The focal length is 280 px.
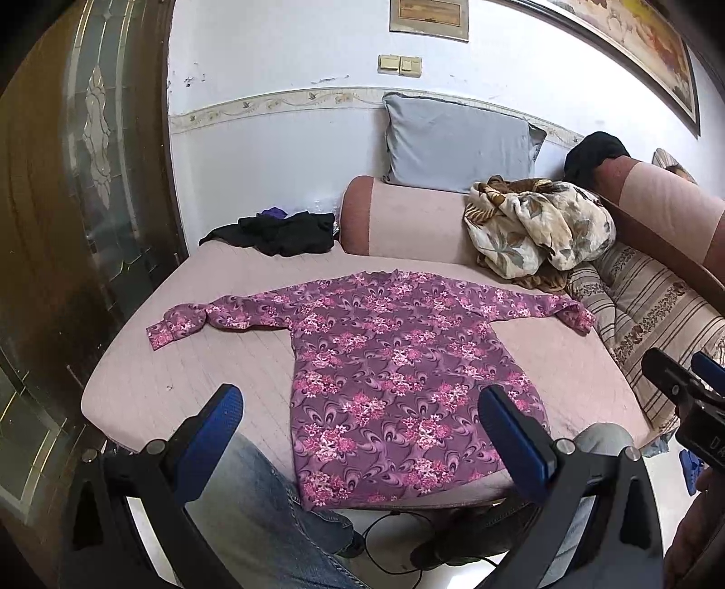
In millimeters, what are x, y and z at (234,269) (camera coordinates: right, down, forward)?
(-375, -98, 768)

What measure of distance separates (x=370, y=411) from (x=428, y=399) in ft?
0.32

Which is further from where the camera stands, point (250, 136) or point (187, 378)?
point (250, 136)

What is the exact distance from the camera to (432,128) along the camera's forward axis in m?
0.83

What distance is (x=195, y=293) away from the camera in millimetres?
663

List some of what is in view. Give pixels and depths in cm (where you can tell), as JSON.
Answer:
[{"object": "pink sofa seat", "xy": [158, 376], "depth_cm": 42.6}, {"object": "wooden door", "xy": [68, 226]}, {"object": "grey pillow", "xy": [453, 140], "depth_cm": 84.1}]

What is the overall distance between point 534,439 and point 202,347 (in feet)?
1.90

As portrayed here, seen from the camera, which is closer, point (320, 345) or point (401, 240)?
point (320, 345)

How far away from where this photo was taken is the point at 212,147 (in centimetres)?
99.3

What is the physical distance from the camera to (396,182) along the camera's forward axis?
3.094 feet

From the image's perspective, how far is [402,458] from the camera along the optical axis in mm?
349

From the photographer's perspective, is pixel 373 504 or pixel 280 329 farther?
pixel 280 329

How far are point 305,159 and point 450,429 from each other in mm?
1085

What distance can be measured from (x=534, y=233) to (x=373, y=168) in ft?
2.18

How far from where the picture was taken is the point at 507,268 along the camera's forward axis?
2.434 feet

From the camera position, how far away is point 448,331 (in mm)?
579

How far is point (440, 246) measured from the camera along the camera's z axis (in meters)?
0.88

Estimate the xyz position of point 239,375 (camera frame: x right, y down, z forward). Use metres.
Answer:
(-0.217, 0.131, 0.452)
